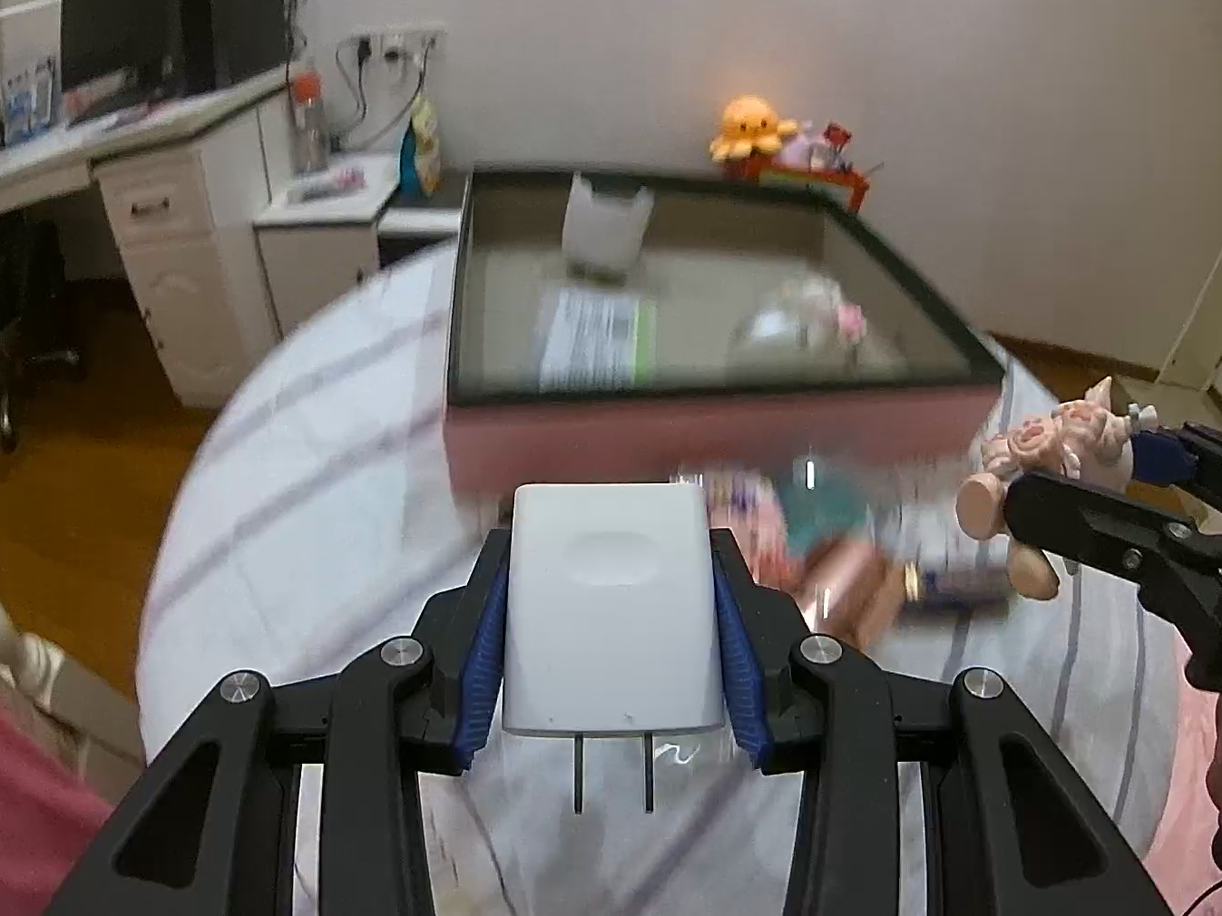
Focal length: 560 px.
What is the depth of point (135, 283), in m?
0.890
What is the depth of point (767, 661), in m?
0.075
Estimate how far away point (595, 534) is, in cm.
10.3
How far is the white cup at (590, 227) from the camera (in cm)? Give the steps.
True size ≈ 5.1 cm
Endpoints: (563, 221), (642, 239)
Size in the image = √((642 - 563)² + (239 - 221)²) = 81 px
Depth = focal length × true size / size in the image = 560 × 5.1 / 81 = 35.3 cm
